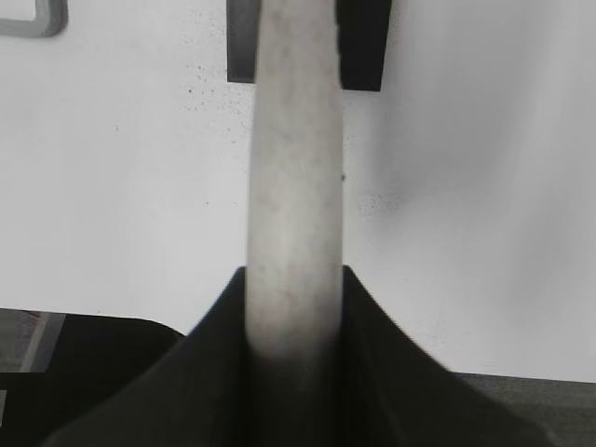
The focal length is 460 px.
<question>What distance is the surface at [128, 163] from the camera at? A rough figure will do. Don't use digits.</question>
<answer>ten inches</answer>
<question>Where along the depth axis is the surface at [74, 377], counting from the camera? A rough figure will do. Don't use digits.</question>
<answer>twenty inches</answer>
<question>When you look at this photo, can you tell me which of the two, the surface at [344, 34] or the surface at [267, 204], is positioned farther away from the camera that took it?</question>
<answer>the surface at [344, 34]</answer>
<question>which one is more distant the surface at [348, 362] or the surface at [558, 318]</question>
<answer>the surface at [558, 318]</answer>
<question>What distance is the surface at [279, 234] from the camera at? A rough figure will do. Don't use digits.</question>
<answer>four inches</answer>
